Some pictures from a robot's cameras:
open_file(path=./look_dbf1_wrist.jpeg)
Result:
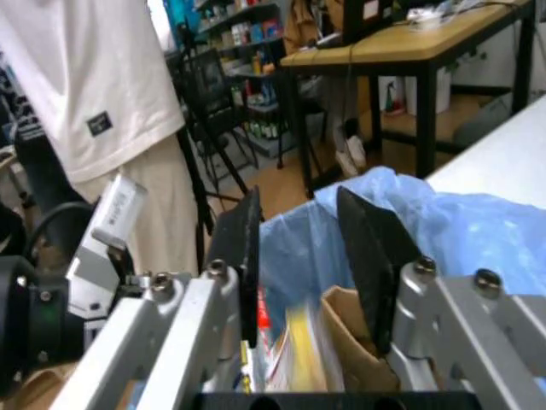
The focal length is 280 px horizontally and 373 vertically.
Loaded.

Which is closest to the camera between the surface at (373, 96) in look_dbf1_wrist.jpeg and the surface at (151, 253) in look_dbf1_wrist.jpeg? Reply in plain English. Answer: The surface at (151, 253) in look_dbf1_wrist.jpeg is in front.
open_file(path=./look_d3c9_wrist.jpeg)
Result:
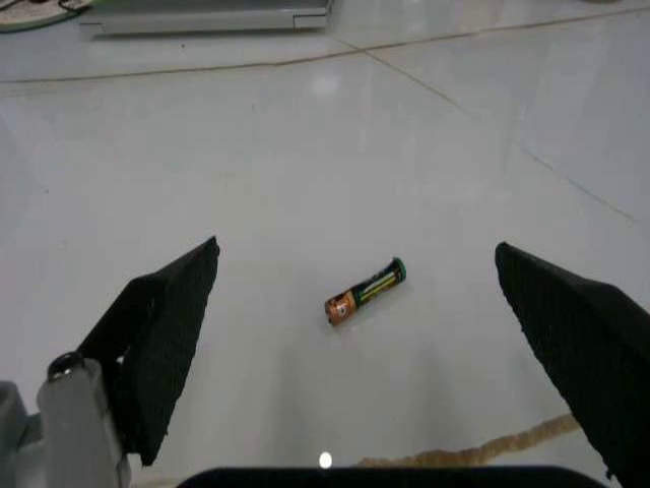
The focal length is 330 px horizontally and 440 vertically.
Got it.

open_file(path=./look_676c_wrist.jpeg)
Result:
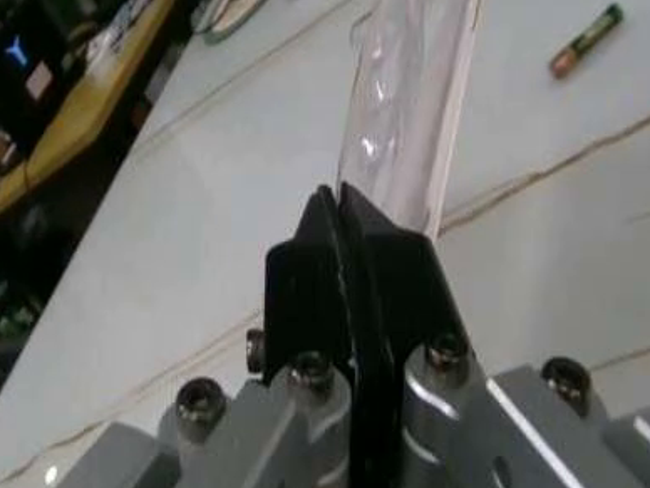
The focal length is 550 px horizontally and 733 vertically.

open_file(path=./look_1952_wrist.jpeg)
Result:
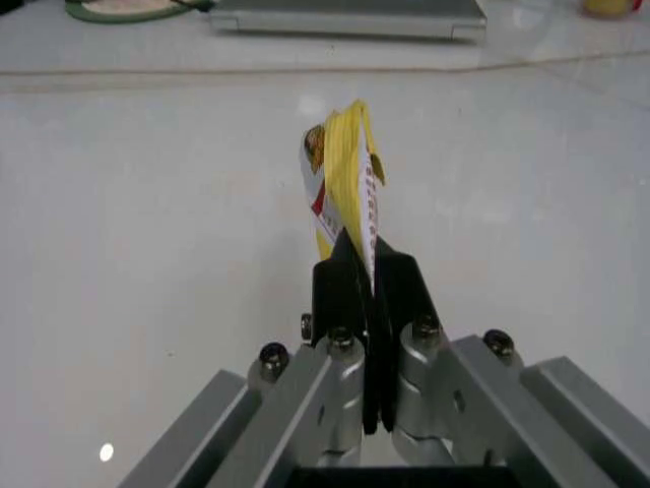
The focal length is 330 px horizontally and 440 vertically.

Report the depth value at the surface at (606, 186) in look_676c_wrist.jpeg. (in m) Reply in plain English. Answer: The surface at (606, 186) in look_676c_wrist.jpeg sits about 0.27 m away.
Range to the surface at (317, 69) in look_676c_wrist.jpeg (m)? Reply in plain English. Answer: It's about 0.55 m away.
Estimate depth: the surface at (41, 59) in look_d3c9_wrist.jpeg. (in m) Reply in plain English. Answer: It's about 0.36 m away.
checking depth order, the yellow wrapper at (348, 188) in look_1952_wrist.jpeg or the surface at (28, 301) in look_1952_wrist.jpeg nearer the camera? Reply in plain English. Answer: The closer one is the yellow wrapper at (348, 188) in look_1952_wrist.jpeg.
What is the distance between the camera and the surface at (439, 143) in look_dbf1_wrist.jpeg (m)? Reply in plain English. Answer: Approximately 1.90 m.
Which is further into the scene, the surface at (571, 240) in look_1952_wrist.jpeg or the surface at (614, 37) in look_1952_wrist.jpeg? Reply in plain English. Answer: Looks like the surface at (614, 37) in look_1952_wrist.jpeg.
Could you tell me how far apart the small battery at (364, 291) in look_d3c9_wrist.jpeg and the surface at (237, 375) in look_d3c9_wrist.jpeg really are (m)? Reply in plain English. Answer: Roughly 0.06 m.
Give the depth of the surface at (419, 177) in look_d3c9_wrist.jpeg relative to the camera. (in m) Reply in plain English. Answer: It's roughly 0.20 m from the lens.
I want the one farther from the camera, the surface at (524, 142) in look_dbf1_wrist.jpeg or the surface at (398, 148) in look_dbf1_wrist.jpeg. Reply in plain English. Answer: The surface at (398, 148) in look_dbf1_wrist.jpeg is more distant.
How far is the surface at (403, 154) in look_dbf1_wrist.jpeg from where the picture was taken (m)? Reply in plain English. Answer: 2.10 m or so.
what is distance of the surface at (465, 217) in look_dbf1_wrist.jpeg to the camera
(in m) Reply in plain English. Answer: Estimated at 0.17 m.
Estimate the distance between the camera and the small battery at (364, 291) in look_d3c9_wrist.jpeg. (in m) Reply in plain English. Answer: Estimated at 0.15 m.
